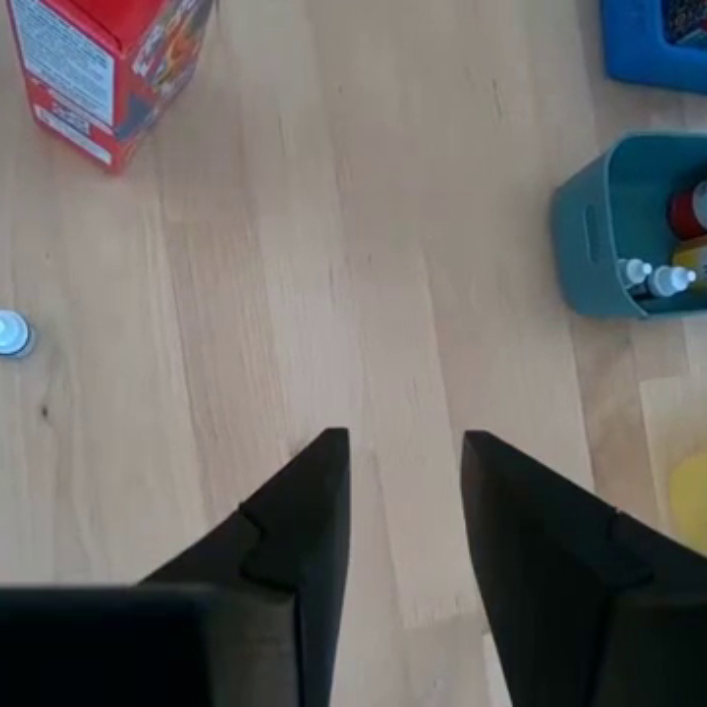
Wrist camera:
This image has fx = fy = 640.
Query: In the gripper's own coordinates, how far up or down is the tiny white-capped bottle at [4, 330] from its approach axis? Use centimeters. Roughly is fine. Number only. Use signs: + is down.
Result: 3
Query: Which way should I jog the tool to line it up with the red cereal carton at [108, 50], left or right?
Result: left
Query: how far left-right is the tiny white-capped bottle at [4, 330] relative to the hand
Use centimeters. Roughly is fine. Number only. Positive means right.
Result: -15
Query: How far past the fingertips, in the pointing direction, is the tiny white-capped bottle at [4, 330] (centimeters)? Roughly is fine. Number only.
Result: 14
